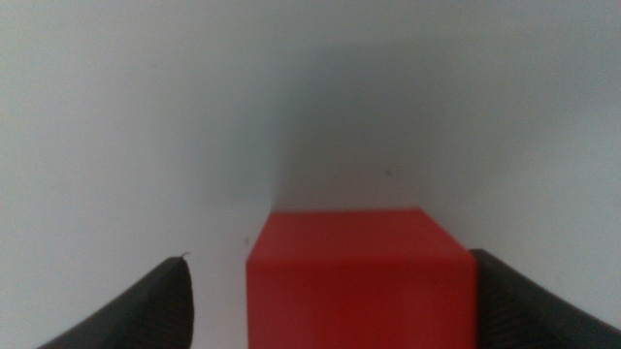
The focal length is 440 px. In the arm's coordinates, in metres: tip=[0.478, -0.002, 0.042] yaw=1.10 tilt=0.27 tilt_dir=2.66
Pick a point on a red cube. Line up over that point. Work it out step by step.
Red cube: at (358, 281)
Spot straight below the gripper: (329, 282)
Gap right in the image ≈ 0.006 m
Gap up in the image ≈ 0.005 m
Image right, in the arm's axes = (cos(yaw), sin(yaw)) = (cos(1.10), sin(1.10)) = (0.454, 0.891)
Image up, in the arm's axes = (-sin(yaw), cos(yaw)) = (-0.891, 0.454)
Move = gap right × image right + gap up × image up = 0.006 × (0.454, 0.891) + 0.005 × (-0.891, 0.454) = (-0.002, 0.008) m
Target = tip + move = (0.478, -0.002) + (-0.002, 0.008) = (0.476, 0.006) m
Distance to move = √((-0.002)² + 0.008²) = 0.008 m
Lined up before moving (within 0.02 m)? 0.008 < 0.02, so yes
